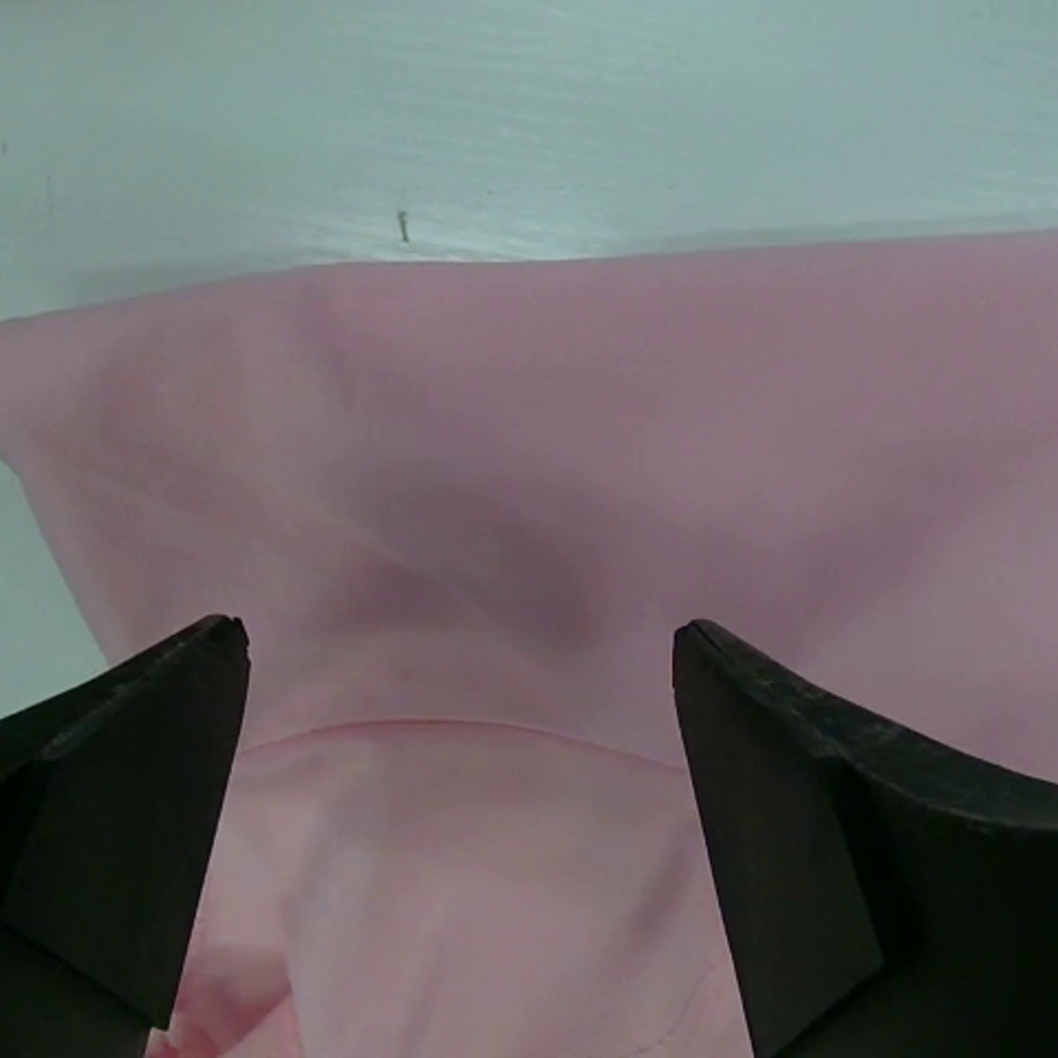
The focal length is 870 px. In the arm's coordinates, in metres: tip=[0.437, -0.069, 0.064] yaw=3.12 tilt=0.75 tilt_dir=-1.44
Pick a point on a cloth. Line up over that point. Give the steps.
Cloth: at (459, 486)
Where the gripper would land: (494, 586)
Offset right in the picture ≈ -0.007 m
Offset up in the picture ≈ 0.023 m
Picture right, in the arm's axes = (cos(yaw), sin(yaw)) = (cos(3.12), sin(3.12)) = (-1.000, 0.022)
Picture up, in the arm's axes = (-sin(yaw), cos(yaw)) = (-0.022, -1.000)
Move = offset right × picture right + offset up × picture up = -0.007 × (-1.000, 0.022) + 0.023 × (-0.022, -1.000) = (0.006, -0.023) m
Goal = tip + move = (0.437, -0.069) + (0.006, -0.023) = (0.443, -0.092) m
Distance to move = √(0.006² + (-0.023)²) = 0.024 m
Lined up to begin with (within 0.02 m)? 0.024 ≥ 0.02, so no
